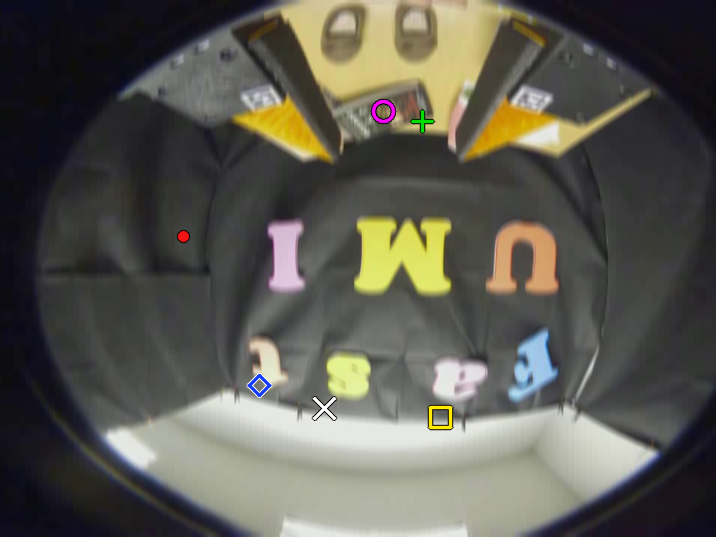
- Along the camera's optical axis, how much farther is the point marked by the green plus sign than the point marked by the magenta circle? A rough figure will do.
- 13 centimetres
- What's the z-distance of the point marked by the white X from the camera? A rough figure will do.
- 105 centimetres
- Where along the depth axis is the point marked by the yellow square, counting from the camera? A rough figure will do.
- 94 centimetres
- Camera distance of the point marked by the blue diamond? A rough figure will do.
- 107 centimetres
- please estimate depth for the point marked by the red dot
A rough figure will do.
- 82 centimetres
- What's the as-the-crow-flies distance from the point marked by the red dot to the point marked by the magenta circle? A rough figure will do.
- 93 centimetres
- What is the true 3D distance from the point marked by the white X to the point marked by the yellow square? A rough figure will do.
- 60 centimetres
